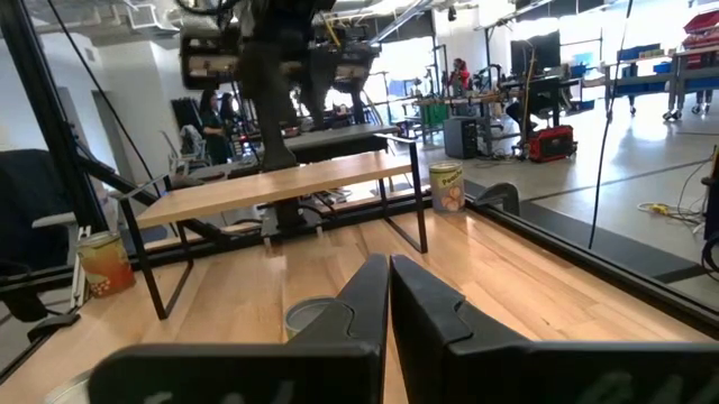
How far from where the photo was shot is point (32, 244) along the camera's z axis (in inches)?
63.66

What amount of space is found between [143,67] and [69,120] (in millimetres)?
4717

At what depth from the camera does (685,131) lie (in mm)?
4535

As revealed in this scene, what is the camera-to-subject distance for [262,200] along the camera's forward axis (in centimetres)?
50.0

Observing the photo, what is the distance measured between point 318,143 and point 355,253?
598mm

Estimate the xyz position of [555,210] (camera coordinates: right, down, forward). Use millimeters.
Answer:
(1606, 46, 2931)

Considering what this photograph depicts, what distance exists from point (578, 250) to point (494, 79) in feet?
15.916

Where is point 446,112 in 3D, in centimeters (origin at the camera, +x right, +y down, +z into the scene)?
(126.4, -130.0, 513.7)

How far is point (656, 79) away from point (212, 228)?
20.515 feet

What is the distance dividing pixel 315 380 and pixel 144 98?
5.519m

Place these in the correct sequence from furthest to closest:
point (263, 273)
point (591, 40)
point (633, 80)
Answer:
1. point (633, 80)
2. point (591, 40)
3. point (263, 273)

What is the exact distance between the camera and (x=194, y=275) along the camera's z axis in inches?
25.68

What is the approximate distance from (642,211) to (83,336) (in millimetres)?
3274

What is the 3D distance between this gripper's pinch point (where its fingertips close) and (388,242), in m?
0.551

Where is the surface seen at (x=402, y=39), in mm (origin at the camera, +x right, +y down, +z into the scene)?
(601, -2171, 4773)

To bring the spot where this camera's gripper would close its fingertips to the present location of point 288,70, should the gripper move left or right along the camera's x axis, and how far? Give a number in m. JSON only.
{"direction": "left", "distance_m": 0.078}

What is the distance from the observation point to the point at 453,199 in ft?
2.403

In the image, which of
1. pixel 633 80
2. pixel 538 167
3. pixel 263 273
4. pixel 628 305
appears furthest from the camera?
pixel 633 80

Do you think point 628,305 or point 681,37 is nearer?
point 628,305

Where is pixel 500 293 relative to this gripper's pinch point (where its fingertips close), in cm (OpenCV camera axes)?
(16.7, 9.2, 34.0)

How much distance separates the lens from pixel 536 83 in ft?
13.806

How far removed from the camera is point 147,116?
4703 mm

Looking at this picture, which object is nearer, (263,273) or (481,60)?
(263,273)

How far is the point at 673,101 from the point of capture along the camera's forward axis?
4.913m

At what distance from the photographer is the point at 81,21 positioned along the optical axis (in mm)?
3799

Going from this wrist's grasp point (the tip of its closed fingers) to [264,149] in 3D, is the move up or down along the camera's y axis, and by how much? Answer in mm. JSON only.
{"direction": "up", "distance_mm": 124}

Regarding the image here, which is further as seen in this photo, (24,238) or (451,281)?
(24,238)
